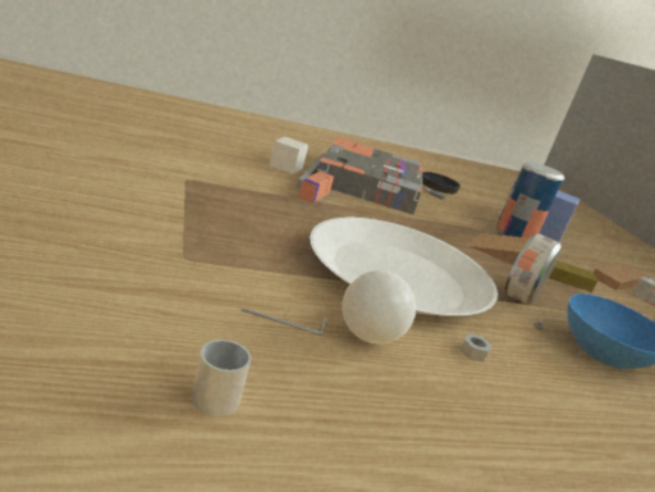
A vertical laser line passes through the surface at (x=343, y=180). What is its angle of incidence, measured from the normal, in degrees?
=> roughly 90°
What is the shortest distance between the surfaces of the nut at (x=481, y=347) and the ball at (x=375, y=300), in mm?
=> roughly 65 mm
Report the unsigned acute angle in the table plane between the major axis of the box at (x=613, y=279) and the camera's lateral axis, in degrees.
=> roughly 36°
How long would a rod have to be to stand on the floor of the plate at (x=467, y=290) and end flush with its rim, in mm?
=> roughly 20 mm
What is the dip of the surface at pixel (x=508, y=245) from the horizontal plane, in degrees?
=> roughly 18°
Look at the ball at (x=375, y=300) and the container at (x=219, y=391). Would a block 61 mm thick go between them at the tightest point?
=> yes
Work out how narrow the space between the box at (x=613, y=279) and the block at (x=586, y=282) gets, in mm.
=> roughly 35 mm
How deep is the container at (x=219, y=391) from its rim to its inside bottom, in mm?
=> roughly 34 mm
